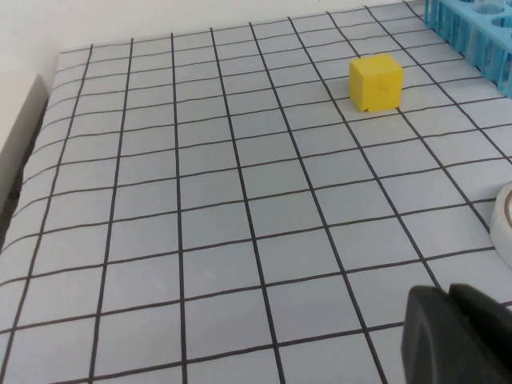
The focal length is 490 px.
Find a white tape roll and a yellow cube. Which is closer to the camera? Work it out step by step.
White tape roll: pixel (500, 220), depth ≈ 31.0 cm
Yellow cube: pixel (376, 79), depth ≈ 44.1 cm
Comparison: 31.0 < 44.1
Closer: white tape roll
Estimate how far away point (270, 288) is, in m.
0.30
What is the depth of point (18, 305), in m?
0.31
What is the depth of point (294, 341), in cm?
27.5
